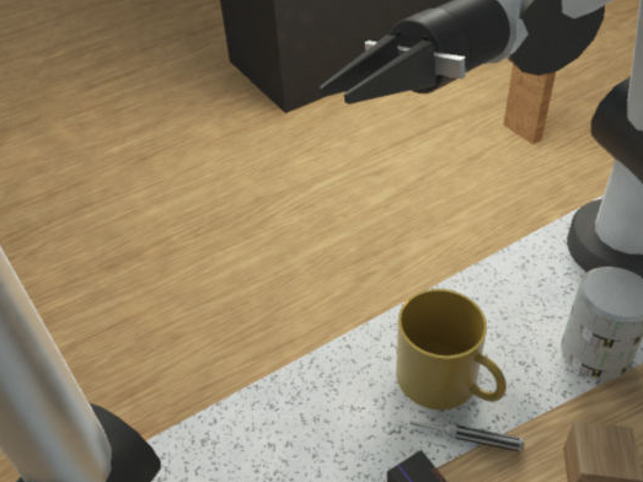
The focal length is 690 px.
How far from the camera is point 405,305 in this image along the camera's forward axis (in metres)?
0.751

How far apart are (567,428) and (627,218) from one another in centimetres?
26.0

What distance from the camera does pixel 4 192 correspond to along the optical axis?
6.862 ft

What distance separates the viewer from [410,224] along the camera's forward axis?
191.1 centimetres

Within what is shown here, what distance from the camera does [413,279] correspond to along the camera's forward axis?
69.77 inches

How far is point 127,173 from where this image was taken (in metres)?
2.124

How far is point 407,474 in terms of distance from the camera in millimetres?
685

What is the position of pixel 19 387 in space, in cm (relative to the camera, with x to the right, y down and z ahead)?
(-18.9, 9.2, 42.4)

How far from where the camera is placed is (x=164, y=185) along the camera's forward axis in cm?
207.8

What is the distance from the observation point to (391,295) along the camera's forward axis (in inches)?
68.47

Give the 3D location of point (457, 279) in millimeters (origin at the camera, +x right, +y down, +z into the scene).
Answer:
(173, 49, 900)

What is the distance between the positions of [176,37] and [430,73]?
7.549 ft
